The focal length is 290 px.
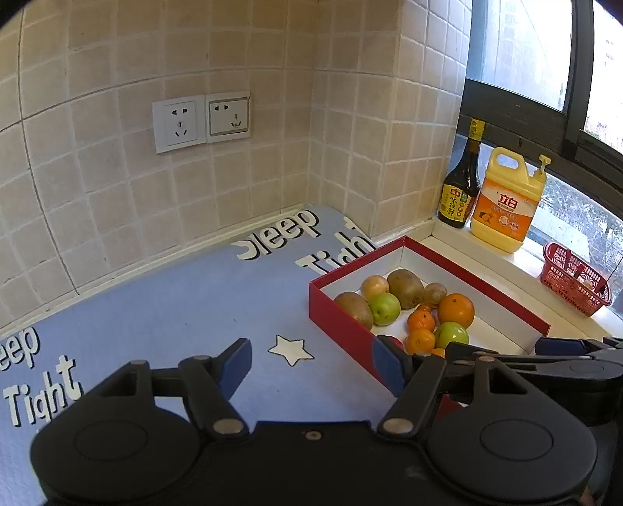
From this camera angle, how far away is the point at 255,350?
368 millimetres

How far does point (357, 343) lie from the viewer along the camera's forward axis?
34.7 cm

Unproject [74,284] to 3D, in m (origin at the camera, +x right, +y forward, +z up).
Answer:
(-0.405, 0.372, -0.020)

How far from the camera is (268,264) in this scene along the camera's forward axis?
1.665ft

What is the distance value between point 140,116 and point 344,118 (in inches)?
13.64

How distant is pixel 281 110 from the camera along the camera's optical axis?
18.95 inches

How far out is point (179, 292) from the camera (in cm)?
43.5

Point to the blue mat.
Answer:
(164, 311)

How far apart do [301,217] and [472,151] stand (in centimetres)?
41.4

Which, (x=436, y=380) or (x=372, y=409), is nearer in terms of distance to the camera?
(x=436, y=380)

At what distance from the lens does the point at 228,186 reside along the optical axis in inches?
19.71

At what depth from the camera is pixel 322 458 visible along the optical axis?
0.167 ft

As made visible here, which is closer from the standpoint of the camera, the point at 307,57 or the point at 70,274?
the point at 70,274

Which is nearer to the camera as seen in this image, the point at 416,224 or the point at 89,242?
the point at 89,242

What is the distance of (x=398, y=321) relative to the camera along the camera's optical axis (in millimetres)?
414

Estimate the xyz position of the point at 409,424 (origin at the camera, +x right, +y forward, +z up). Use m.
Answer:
(0.023, 0.059, -0.036)

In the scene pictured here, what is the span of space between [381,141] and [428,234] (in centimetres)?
31.1

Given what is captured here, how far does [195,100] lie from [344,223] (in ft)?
1.152
